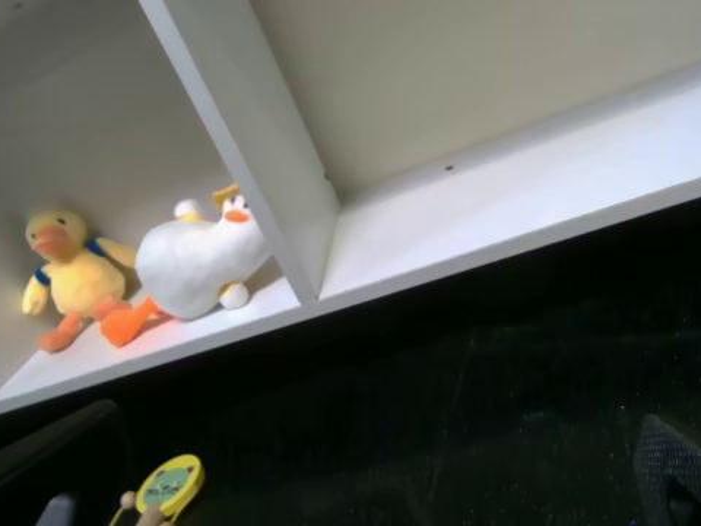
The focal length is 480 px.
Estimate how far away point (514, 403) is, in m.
0.299
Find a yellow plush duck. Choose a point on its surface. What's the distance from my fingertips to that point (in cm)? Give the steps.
Where the fingertips would meet: pixel (355, 414), depth ≈ 9.9 cm
Yellow plush duck: pixel (82, 276), depth ≈ 44.6 cm
Ahead = object depth - fingertip depth = 44.6 - 9.9 = 34.7 cm
Right of the fingertips ≈ -25.4 cm
Down from the fingertips ≈ -2.2 cm
Total distance = sqrt(ahead^2 + right^2 + down^2) = sqrt(34.7^2 + (-25.4)^2 + (-2.2)^2) = 43.1 cm
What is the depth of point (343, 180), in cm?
49.0
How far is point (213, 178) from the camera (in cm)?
44.8
